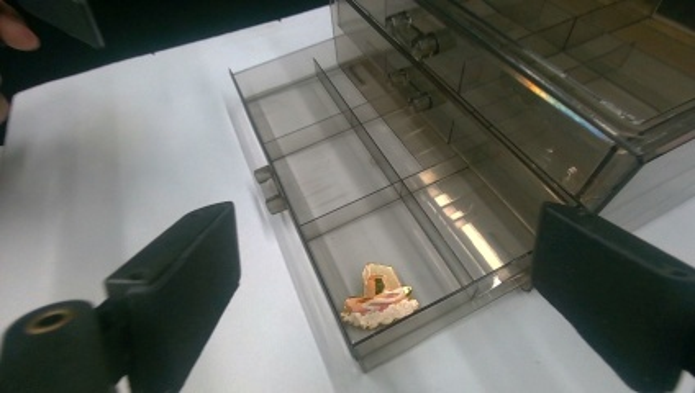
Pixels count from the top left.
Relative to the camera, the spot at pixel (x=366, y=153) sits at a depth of 25.0 cm.
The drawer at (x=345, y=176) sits 23.9 cm from the camera.
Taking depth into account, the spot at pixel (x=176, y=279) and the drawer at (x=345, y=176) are 17.9 cm apart.
